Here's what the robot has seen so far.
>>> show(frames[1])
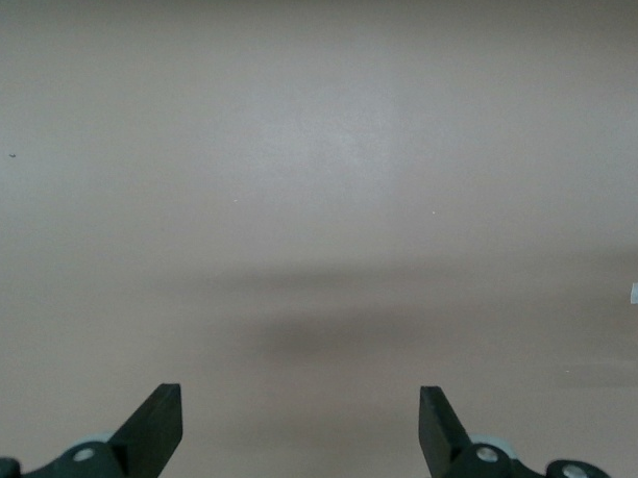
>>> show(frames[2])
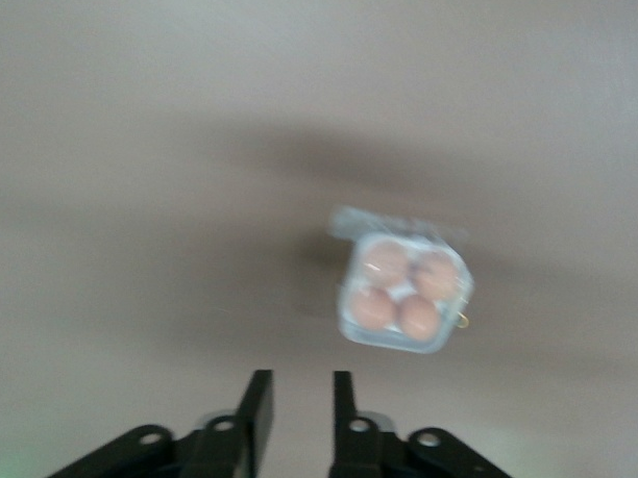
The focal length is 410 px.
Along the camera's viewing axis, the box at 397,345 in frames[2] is 15.4 inches out.
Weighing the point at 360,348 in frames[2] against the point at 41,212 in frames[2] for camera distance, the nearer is the point at 41,212 in frames[2].
